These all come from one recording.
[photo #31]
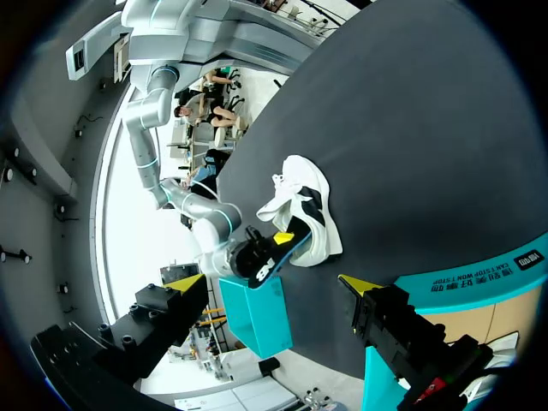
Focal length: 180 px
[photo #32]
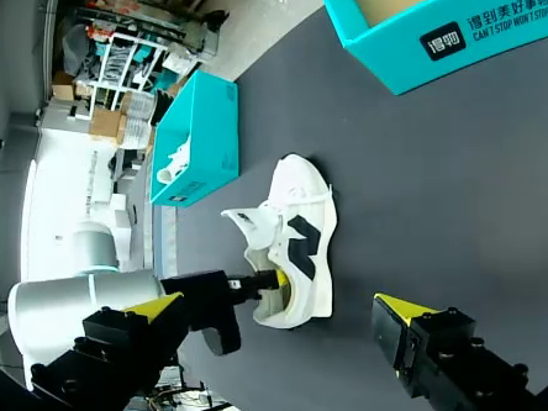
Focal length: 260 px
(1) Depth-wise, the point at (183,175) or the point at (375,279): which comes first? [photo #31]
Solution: the point at (375,279)
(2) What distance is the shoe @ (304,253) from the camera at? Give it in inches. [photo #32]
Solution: 15.4 inches
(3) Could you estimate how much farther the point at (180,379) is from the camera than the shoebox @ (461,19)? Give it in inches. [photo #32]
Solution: 61.3 inches
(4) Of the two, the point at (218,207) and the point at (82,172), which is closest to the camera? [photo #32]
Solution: the point at (218,207)
